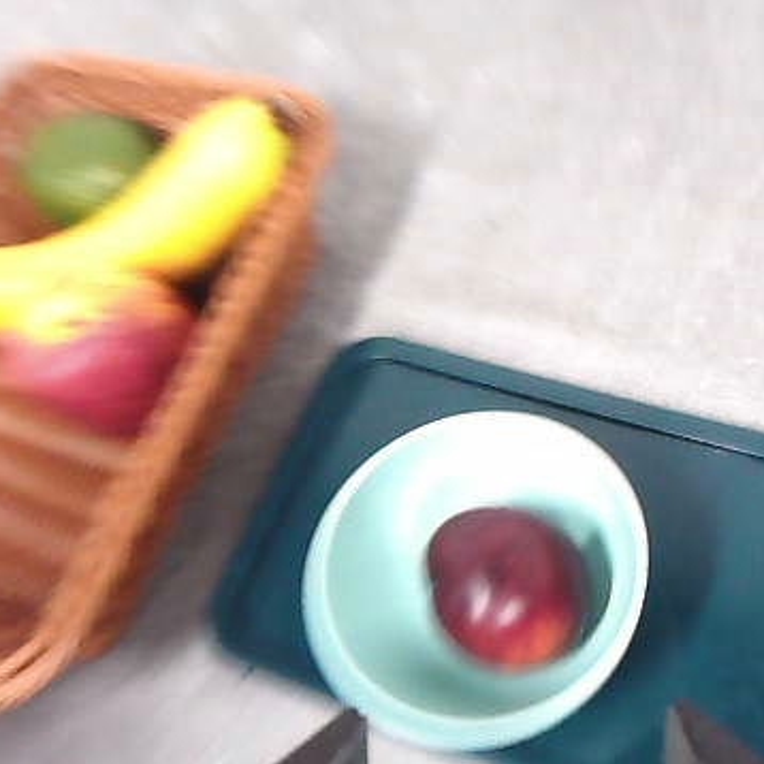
Question: Now find how far the plum at column 506, row 585 is from the bowl at column 372, row 617. (Unit: meters)
Answer: 0.062

Question: From this photo, how wide is the plum? (Unit: meters)
Answer: 0.055

Question: will need to grip the green fruit, how wide is it
(Unit: meters)
Answer: 0.056

Question: How far is the green fruit from me, looking through this camera? (Unit: meters)
Answer: 0.441

